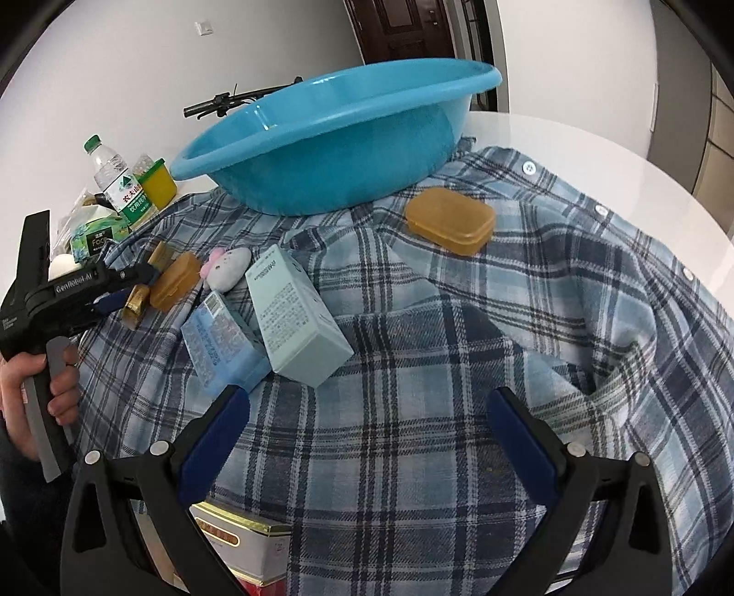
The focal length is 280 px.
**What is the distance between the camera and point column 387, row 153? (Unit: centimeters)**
Depth: 17.2 cm.

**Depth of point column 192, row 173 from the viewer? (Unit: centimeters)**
15.2 cm, roughly.

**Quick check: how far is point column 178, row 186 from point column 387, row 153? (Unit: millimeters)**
About 570 mm.

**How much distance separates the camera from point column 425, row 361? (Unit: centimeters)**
Estimated at 12.3 cm.

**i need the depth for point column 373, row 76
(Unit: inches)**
Its depth is about 12.1 in.

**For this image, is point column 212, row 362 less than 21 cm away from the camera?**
yes

